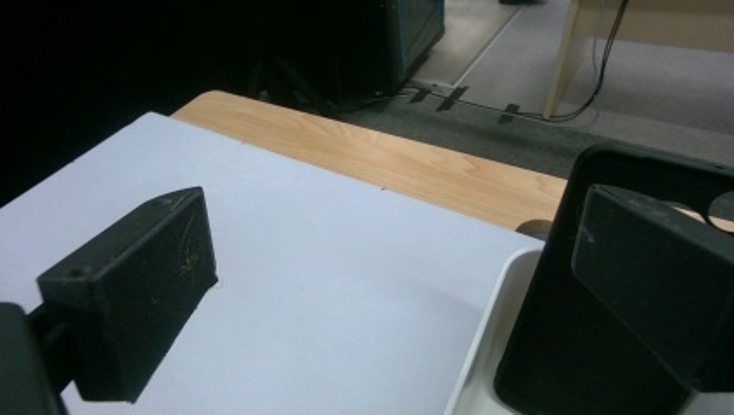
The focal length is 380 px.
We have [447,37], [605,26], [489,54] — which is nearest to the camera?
[605,26]

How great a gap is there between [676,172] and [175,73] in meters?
1.336

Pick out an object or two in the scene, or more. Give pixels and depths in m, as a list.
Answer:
- black case [561,346]: 0.195 m

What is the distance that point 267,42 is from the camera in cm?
141.2

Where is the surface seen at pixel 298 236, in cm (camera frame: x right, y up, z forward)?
(-6.3, -2.6, 35.2)

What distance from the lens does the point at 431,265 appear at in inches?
12.13

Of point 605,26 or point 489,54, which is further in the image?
point 489,54

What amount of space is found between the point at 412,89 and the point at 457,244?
1.579 meters

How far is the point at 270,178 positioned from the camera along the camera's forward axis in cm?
41.5

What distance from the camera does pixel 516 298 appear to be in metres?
0.211

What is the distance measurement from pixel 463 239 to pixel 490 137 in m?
1.244

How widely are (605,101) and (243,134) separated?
1.545 m

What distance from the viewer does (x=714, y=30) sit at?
100.2 centimetres

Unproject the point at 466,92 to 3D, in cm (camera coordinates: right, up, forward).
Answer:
(45.4, 52.3, 168.5)

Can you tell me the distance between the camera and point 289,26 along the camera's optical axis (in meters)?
1.347

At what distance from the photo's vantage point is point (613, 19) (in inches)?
44.01

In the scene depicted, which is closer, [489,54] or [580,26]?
[580,26]

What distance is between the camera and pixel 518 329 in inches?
8.06
